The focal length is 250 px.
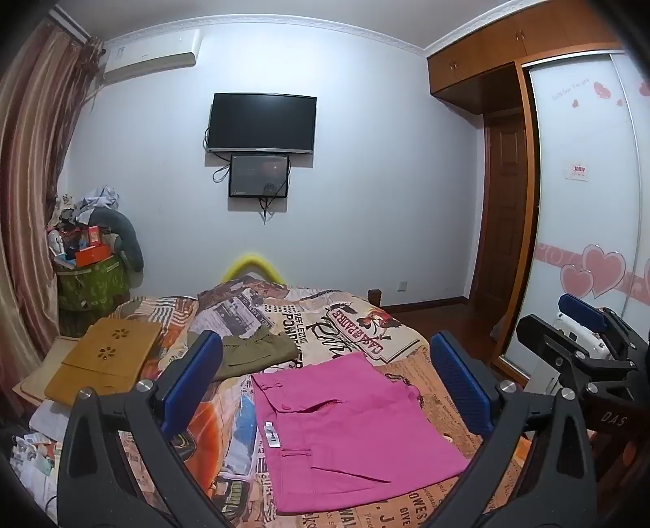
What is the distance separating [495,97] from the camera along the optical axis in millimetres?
1418

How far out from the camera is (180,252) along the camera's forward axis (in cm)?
157.6

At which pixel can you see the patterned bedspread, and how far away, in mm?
(358, 325), 836 mm

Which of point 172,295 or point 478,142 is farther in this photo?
point 478,142

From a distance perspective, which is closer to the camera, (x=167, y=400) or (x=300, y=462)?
(x=167, y=400)

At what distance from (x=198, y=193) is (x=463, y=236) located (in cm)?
238.7

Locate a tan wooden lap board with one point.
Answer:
(106,361)

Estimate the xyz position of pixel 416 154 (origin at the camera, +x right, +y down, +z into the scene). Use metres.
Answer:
(0.760, -0.907, 1.889)

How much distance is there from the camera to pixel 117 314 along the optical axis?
2.853 ft

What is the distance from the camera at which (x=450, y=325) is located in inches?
77.65

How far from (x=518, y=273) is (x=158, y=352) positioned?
73.09 inches

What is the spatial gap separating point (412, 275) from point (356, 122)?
1.393 m

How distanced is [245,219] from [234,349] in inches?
46.09

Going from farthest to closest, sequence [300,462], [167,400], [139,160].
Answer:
[139,160], [300,462], [167,400]

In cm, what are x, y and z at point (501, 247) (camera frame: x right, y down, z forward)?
(162.5, -12.5, 190.3)

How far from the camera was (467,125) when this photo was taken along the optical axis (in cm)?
197.1

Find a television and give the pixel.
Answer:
(262, 123)

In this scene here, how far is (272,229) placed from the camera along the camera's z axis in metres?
1.733

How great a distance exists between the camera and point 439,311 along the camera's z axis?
2.246 m

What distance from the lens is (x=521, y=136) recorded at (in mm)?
1514
